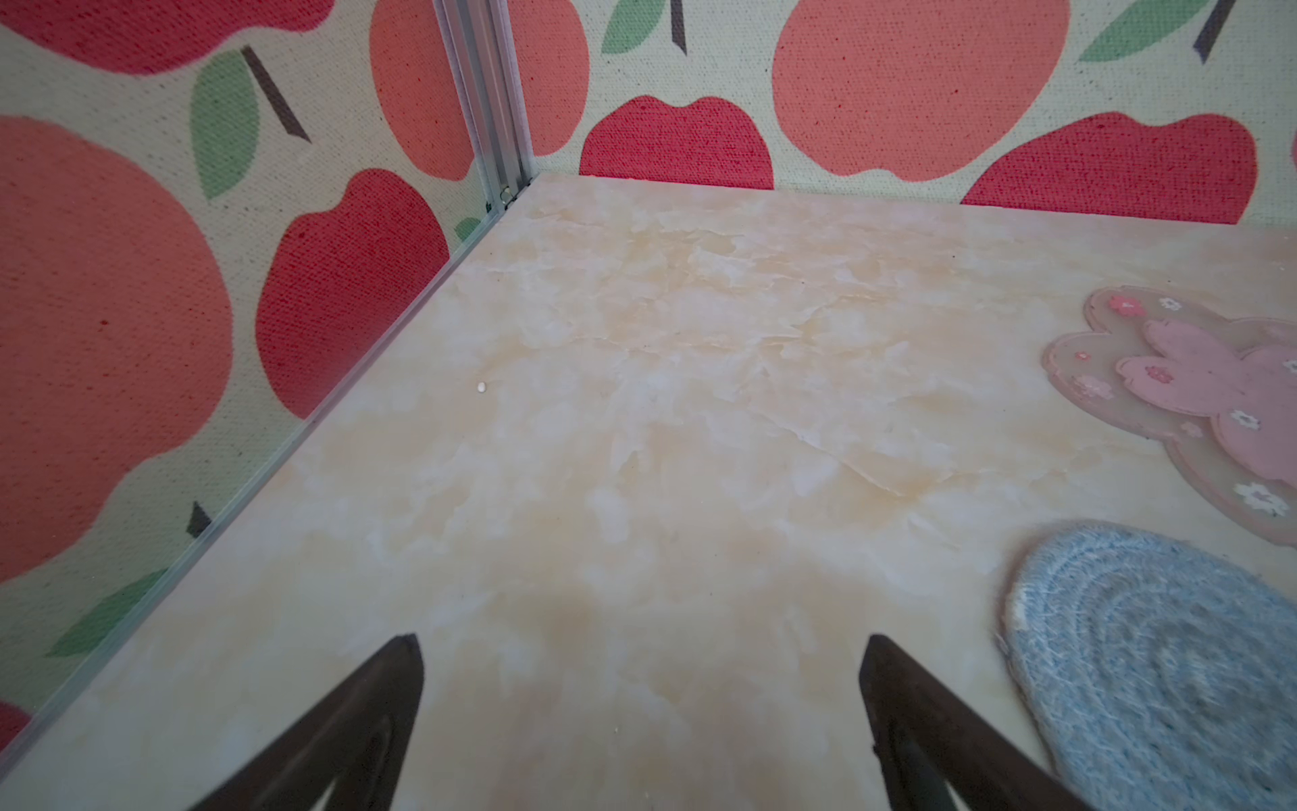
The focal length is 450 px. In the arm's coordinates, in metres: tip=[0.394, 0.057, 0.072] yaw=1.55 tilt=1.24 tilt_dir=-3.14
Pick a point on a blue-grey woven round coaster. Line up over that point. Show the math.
Blue-grey woven round coaster: pixel (1150, 643)
Going straight down, the gripper lands at: (650, 724)
Error right in the image ≈ 0.162 m
Error up in the image ≈ 0.017 m
Image right, in the arm's axes = (cos(yaw), sin(yaw)) = (cos(1.55), sin(1.55)) = (0.021, 1.000)
Image up, in the arm's axes = (-sin(yaw), cos(yaw)) = (-1.000, 0.021)
Move = error right × image right + error up × image up = 0.162 × (0.021, 1.000) + 0.017 × (-1.000, 0.021) = (-0.014, 0.162) m
New position = tip + move = (0.394, 0.057) + (-0.014, 0.162) = (0.380, 0.219) m
Length of the move = √((-0.014)² + 0.162²) = 0.163 m
Lined up before the move (within 0.02 m)? 0.163 ≥ 0.02, so no
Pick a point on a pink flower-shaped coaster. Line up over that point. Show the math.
Pink flower-shaped coaster: pixel (1159, 395)
Going straight down, the gripper lands at: (650, 724)
Error right in the image ≈ 0.243 m
Error up in the image ≈ 0.118 m
Image right, in the arm's axes = (cos(yaw), sin(yaw)) = (cos(1.55), sin(1.55)) = (0.021, 1.000)
Image up, in the arm's axes = (-sin(yaw), cos(yaw)) = (-1.000, 0.021)
Move = error right × image right + error up × image up = 0.243 × (0.021, 1.000) + 0.118 × (-1.000, 0.021) = (-0.113, 0.245) m
New position = tip + move = (0.394, 0.057) + (-0.113, 0.245) = (0.281, 0.302) m
Length of the move = √((-0.113)² + 0.245²) = 0.270 m
Lined up before the move (within 0.02 m)? 0.270 ≥ 0.02, so no
